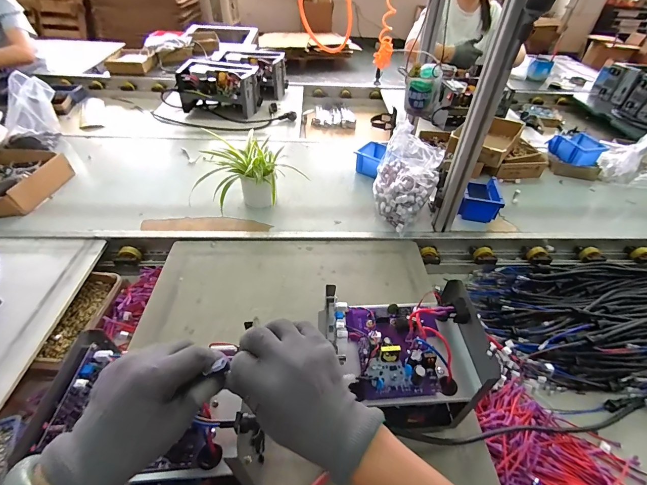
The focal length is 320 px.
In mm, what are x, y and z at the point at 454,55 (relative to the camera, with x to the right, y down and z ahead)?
(567, -805, 1356)

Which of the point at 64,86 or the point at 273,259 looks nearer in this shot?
the point at 273,259

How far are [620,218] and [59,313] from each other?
156.2 cm

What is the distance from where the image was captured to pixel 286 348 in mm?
285

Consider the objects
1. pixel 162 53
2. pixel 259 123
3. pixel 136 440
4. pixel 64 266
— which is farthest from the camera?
pixel 162 53

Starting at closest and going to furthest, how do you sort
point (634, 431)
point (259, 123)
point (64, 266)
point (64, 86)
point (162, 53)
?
point (634, 431), point (64, 266), point (259, 123), point (64, 86), point (162, 53)

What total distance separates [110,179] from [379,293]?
93.8cm

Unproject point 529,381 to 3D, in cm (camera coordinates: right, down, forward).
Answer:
(40.8, 27.5, 62.2)

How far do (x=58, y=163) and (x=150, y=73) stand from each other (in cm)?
100.5

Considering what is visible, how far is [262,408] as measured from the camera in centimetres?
28.8

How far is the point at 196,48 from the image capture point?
6.268 ft

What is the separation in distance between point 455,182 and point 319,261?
366mm

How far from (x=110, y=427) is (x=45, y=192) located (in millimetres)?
923

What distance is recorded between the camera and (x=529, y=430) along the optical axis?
536 millimetres

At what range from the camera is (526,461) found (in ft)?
1.648

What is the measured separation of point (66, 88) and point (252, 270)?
1563mm

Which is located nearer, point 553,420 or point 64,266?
point 553,420

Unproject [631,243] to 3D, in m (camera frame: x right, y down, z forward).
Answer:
(0.849, 0.002, 0.851)

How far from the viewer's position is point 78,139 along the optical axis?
1.138 metres

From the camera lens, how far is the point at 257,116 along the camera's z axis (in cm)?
135.3

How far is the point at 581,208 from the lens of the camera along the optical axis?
1.045 meters

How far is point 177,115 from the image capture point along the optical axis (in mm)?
1383
